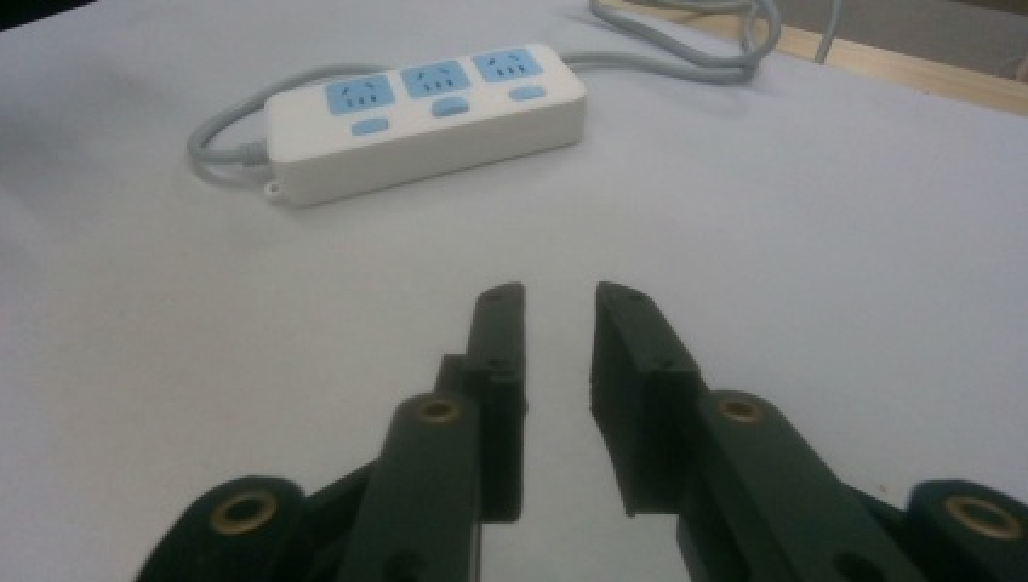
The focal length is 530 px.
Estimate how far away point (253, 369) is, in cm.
20.7
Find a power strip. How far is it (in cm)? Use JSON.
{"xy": [372, 132], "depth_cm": 25.9}
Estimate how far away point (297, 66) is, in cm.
36.0
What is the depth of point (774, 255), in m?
0.240
